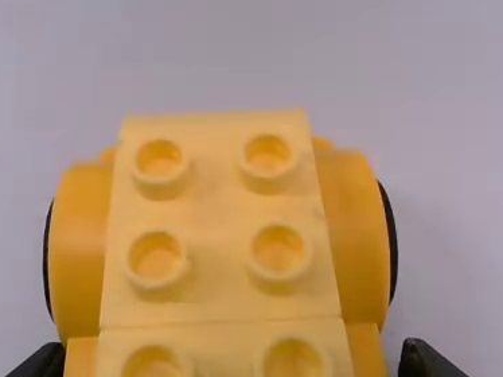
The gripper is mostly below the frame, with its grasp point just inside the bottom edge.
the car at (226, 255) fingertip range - 0.03 meters
